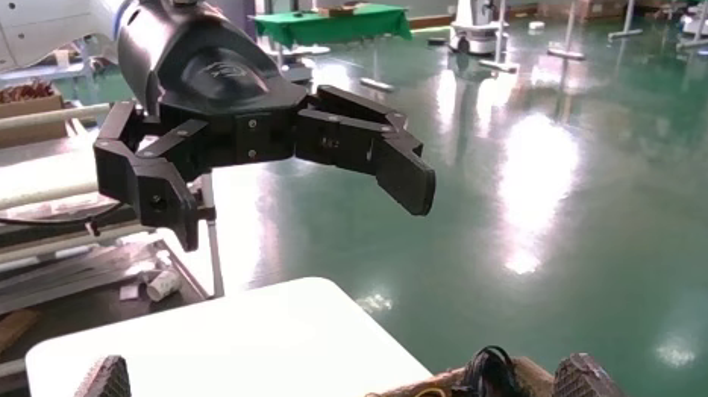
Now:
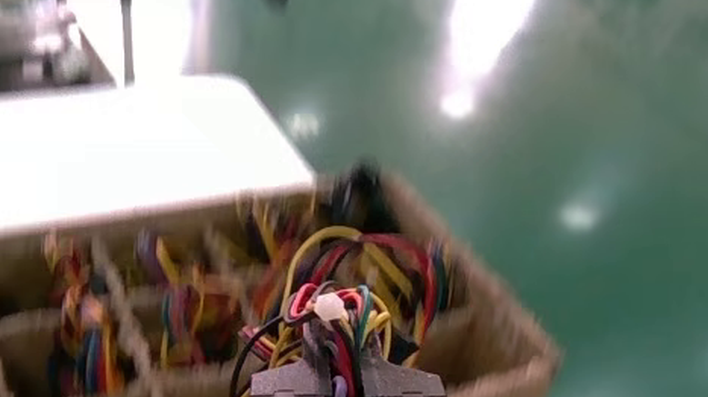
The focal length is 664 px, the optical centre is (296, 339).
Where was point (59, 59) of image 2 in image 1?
[152, 279]
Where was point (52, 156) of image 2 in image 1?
[157, 375]
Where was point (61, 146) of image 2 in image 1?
[164, 364]
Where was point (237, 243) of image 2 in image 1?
out of view
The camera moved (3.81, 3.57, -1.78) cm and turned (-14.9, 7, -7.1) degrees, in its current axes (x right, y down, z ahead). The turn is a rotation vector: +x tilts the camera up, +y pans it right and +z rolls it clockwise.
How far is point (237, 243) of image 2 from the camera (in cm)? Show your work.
Match in image 1: out of view, so can't triangulate
Estimated depth ≈ 58.4 cm
